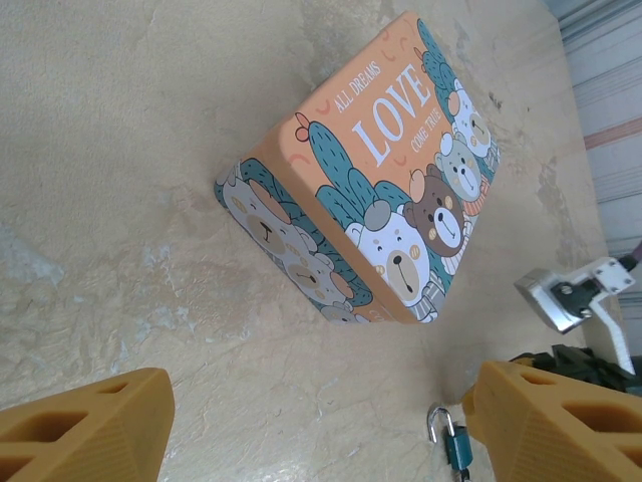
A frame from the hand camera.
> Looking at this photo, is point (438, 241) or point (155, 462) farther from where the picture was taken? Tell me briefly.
Point (438, 241) is deeper.
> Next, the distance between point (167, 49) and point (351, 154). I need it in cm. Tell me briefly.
~12.7 centimeters
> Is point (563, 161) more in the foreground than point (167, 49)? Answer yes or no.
No
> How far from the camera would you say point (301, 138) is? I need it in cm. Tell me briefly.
Roughly 17.5 centimeters from the viewpoint.
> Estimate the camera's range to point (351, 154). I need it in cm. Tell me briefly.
19.4 centimeters, roughly.
